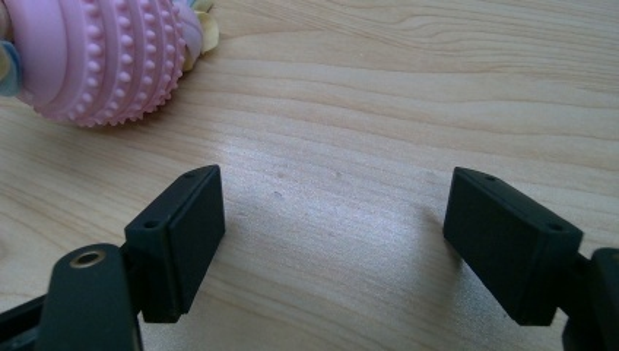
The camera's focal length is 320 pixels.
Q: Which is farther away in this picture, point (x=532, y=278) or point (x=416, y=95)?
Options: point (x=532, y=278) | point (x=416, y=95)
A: point (x=416, y=95)
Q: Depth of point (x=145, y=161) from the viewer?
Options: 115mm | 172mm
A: 115mm
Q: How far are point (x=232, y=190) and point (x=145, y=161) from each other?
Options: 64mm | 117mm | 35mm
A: 35mm
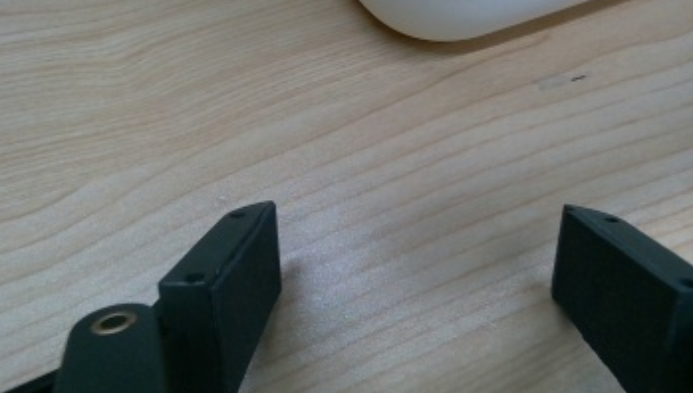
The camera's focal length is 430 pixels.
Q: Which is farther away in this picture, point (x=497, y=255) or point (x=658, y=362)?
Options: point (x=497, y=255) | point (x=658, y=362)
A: point (x=497, y=255)
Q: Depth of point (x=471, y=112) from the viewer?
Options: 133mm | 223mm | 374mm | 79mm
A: 133mm
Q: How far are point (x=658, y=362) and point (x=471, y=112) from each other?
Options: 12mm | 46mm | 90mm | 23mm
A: 90mm
